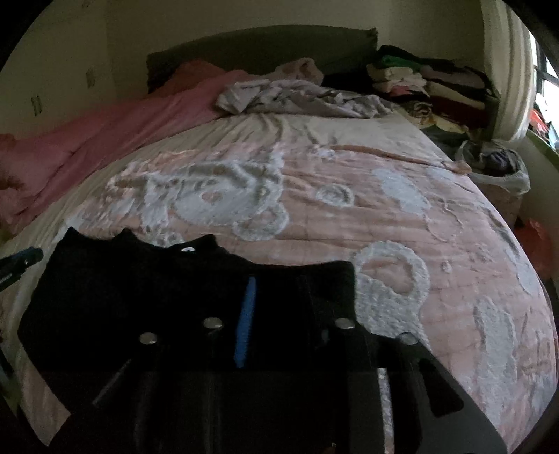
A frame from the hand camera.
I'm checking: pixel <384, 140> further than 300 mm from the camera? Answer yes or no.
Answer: yes
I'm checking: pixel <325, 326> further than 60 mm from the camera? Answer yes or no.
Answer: yes
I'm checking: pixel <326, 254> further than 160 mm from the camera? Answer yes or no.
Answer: yes
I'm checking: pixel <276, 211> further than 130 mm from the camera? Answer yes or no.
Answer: yes
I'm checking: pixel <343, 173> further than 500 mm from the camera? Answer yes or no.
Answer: no
